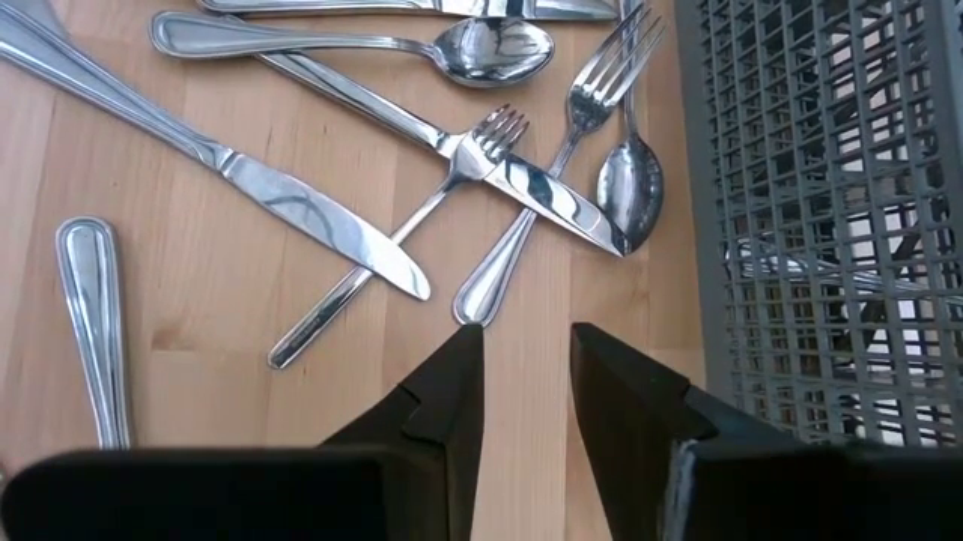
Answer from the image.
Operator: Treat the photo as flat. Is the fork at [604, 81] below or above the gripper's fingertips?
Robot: above
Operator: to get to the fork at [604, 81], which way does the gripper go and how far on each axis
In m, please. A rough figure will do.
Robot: right by 0.06 meters, then up by 0.06 meters, then forward by 0.19 meters
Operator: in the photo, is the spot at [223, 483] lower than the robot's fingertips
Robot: yes
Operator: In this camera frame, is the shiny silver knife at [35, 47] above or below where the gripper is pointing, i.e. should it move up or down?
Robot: up
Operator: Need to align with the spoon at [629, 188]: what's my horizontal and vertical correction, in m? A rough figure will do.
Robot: right by 0.07 meters, then up by 0.00 meters
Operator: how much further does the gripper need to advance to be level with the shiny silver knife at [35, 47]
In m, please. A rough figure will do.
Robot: roughly 0.12 meters
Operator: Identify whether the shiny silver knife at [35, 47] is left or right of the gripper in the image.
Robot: left
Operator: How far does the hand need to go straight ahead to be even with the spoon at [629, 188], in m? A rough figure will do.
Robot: roughly 0.16 meters
